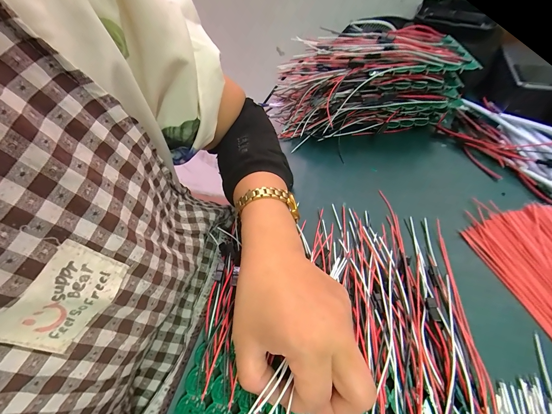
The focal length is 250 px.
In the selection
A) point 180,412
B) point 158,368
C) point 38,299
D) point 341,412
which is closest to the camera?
point 38,299

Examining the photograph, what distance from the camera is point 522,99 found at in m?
0.302

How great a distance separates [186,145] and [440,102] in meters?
0.301

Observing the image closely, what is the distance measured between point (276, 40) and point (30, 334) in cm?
72.3

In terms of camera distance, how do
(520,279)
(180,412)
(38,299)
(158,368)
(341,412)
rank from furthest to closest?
1. (158,368)
2. (520,279)
3. (180,412)
4. (341,412)
5. (38,299)

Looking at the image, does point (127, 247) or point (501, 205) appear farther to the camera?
point (501, 205)

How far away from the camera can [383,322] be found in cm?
20.3

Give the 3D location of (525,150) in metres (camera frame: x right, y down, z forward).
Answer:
(0.281, -0.064, 0.284)

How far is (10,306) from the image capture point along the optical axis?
0.125 m

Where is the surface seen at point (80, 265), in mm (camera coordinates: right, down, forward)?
(-108, 32, 139)

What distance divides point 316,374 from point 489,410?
133 millimetres

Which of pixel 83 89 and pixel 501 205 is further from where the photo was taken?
pixel 501 205

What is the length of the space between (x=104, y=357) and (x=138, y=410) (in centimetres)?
14.3

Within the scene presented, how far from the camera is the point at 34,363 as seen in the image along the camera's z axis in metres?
0.134

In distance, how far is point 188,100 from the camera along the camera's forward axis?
212mm

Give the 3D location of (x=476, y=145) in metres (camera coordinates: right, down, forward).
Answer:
(0.248, -0.076, 0.312)

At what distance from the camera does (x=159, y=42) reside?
0.180m

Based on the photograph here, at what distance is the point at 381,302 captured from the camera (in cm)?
20.9

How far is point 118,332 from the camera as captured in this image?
16.6 cm

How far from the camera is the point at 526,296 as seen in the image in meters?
0.215

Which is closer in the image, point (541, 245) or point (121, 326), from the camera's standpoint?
point (121, 326)

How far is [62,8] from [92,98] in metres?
0.048
